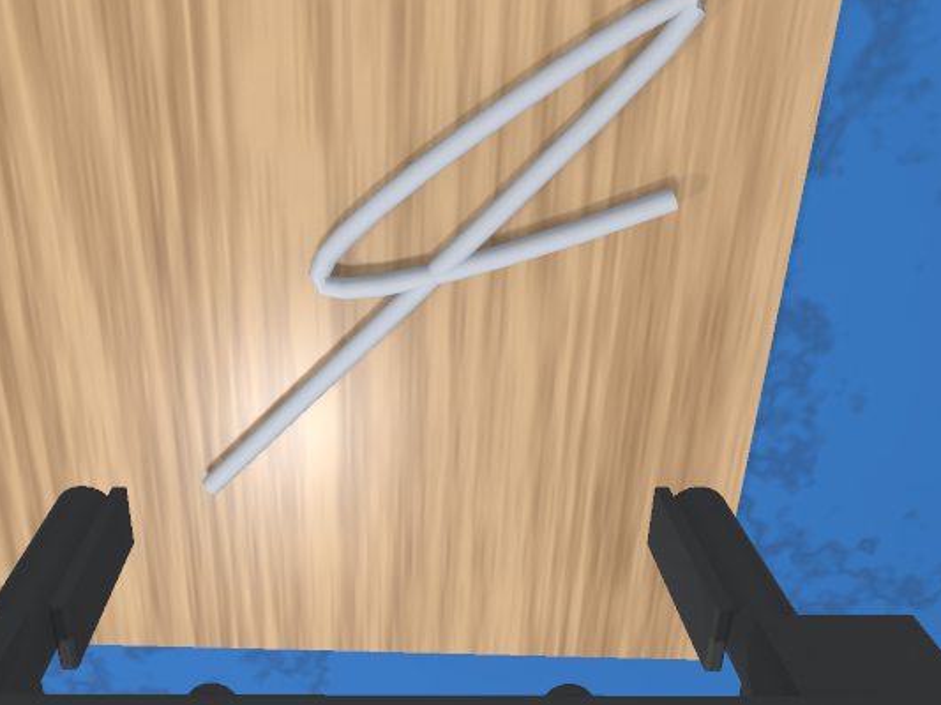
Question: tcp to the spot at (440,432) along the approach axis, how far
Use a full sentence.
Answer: In the pointing direction, the distance still to close between the jaws and the spot at (440,432) is 0.12 metres.

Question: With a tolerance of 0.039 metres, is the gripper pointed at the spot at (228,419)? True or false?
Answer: False

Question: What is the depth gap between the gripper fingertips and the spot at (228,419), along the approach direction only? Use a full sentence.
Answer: Projected onto the approach axis, the distance from the fingertips to the spot at (228,419) comes to 0.12 metres.

